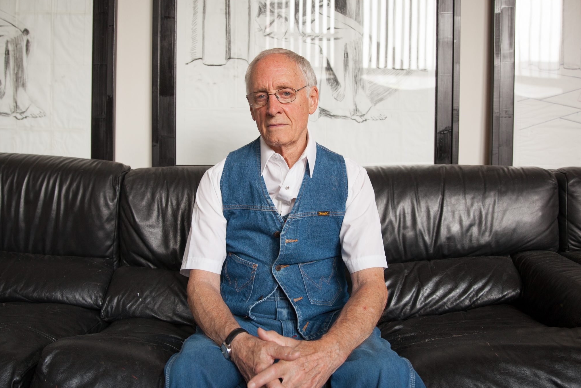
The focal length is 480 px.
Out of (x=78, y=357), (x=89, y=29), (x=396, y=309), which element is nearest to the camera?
(x=78, y=357)

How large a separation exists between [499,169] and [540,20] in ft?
2.85

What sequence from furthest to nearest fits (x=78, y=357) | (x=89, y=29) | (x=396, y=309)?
1. (x=89, y=29)
2. (x=396, y=309)
3. (x=78, y=357)

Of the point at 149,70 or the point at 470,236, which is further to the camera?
the point at 149,70

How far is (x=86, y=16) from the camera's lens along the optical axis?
2454 mm

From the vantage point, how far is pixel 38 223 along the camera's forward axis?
212 cm

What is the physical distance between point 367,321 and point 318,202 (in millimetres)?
405

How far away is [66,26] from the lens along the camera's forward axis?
2461mm

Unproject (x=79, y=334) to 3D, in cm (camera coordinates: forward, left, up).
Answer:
(175, 76, -51)

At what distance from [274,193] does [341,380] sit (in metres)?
0.63

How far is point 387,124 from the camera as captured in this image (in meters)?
2.49

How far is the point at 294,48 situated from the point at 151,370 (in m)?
1.66

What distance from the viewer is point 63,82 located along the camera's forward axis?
2.49 metres

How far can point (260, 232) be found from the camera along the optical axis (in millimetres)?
1583

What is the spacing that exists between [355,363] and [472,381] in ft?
1.11

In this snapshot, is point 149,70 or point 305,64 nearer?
point 305,64

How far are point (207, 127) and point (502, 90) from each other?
154 cm

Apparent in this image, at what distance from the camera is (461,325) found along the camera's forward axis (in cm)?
175

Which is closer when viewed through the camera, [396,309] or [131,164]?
[396,309]

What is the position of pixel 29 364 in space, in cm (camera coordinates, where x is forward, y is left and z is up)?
(146, 79, -51)

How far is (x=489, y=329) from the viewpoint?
1696 millimetres

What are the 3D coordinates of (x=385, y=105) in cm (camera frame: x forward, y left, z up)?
(248, -50, 46)

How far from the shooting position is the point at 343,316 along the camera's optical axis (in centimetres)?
140
